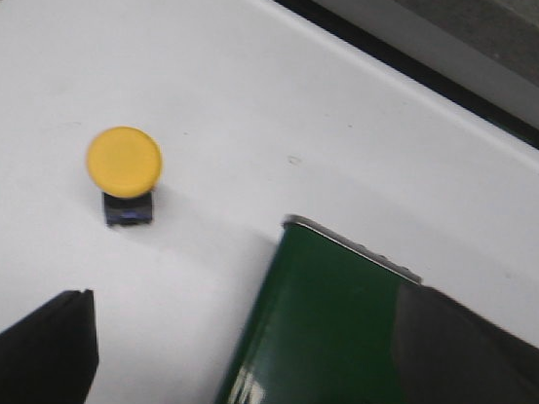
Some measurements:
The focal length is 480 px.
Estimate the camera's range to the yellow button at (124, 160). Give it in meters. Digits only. 0.245
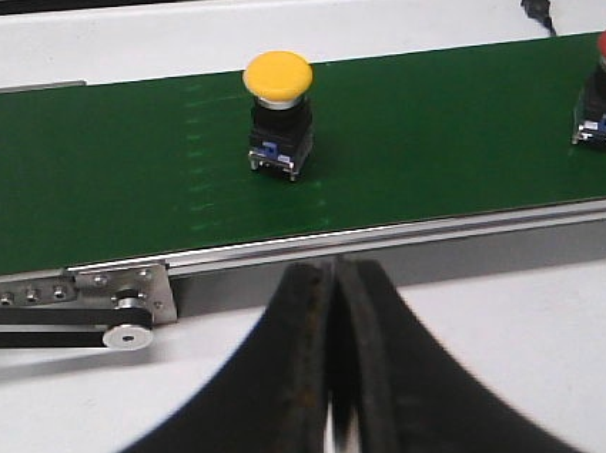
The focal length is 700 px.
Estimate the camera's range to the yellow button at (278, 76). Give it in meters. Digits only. 0.380
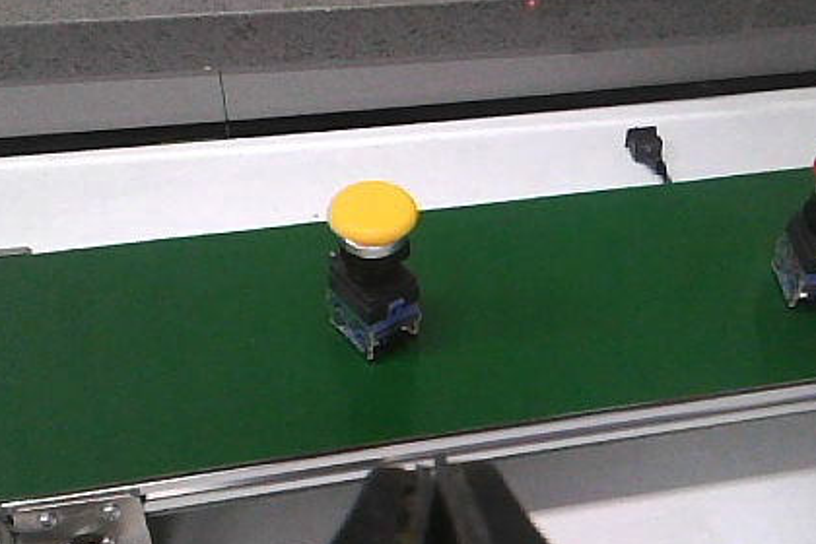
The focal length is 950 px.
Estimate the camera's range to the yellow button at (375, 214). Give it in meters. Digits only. 0.383
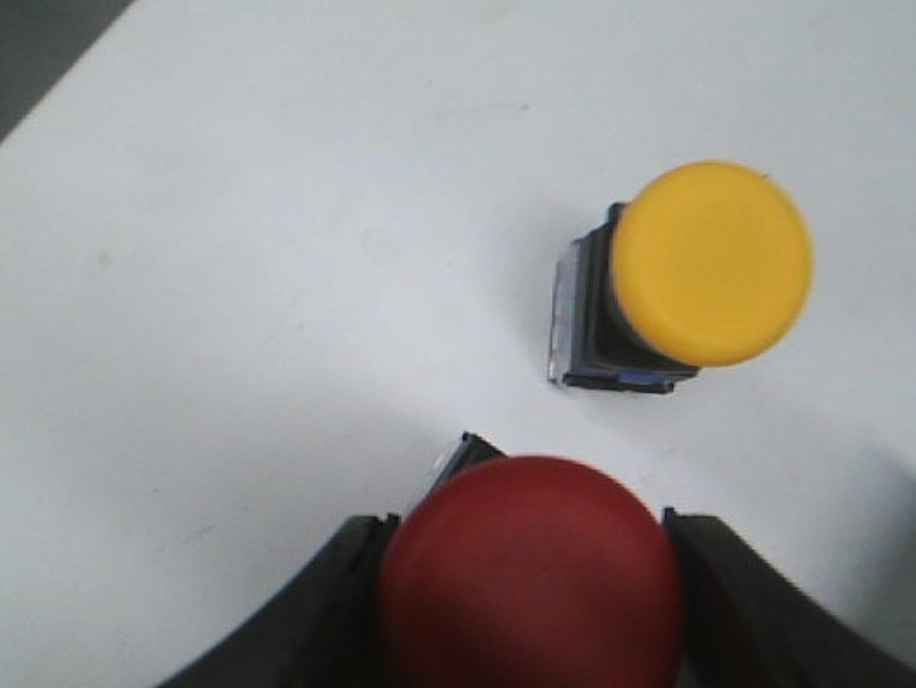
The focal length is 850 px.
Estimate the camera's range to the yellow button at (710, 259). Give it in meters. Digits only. 0.153
